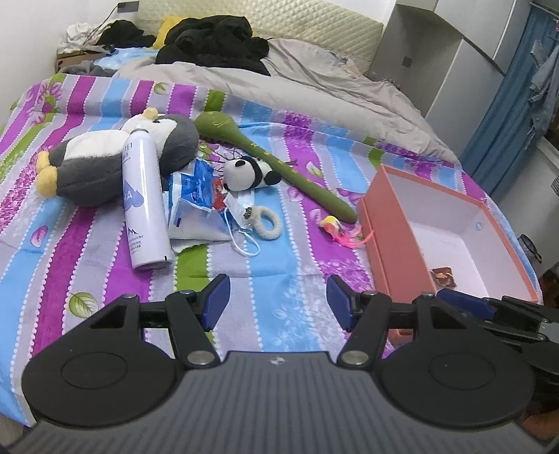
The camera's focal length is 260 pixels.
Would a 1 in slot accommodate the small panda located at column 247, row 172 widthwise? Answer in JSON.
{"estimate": false}
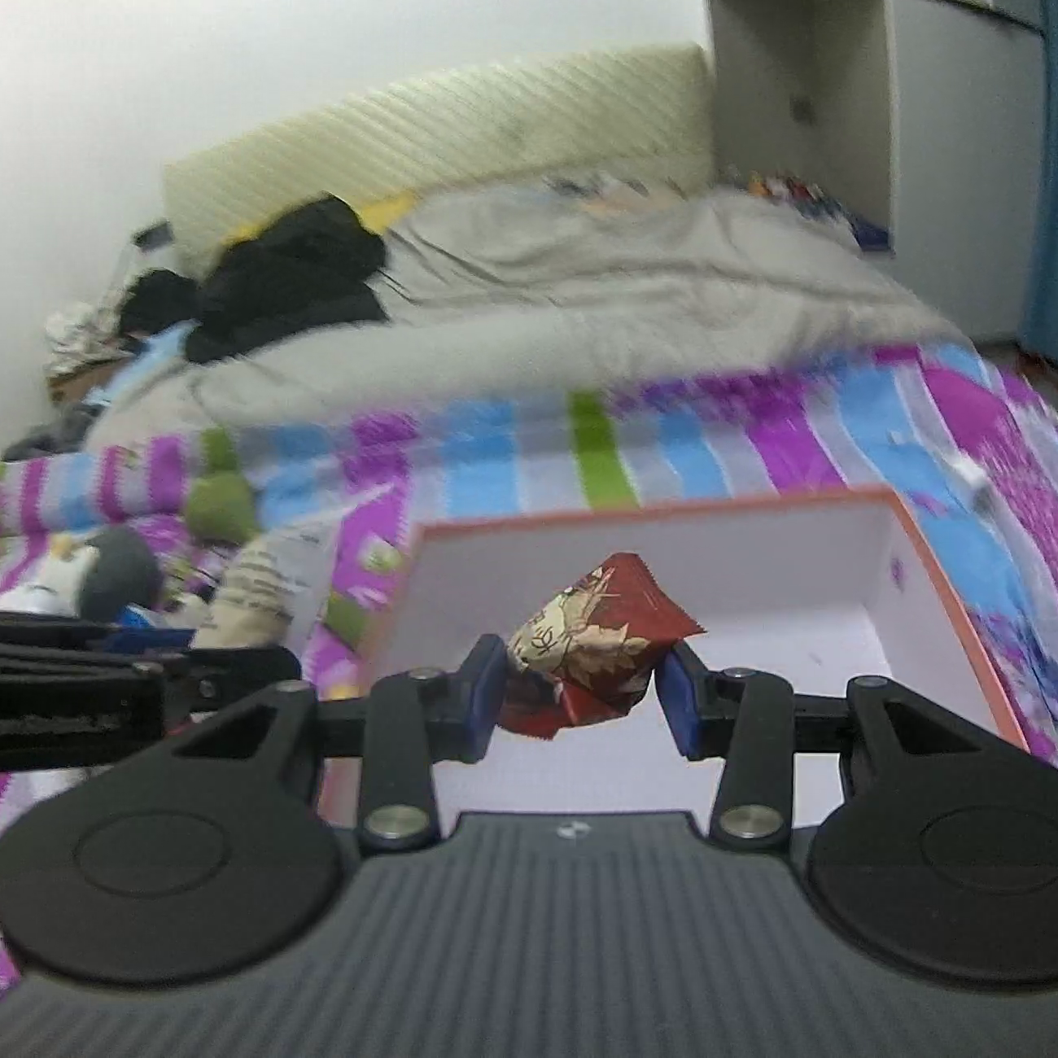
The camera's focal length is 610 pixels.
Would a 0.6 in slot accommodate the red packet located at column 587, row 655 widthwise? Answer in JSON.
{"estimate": false}
